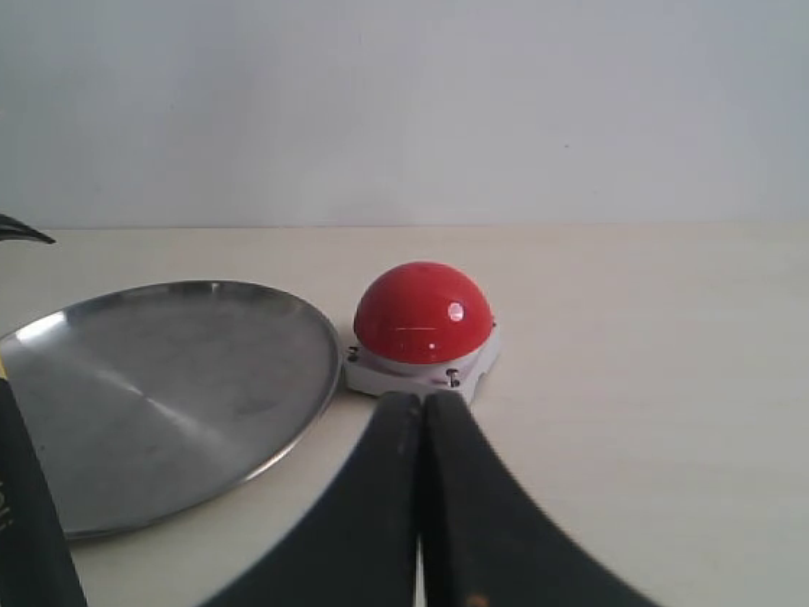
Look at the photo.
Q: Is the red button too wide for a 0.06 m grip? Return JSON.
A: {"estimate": true}
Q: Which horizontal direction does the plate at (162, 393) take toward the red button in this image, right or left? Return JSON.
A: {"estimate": "right"}
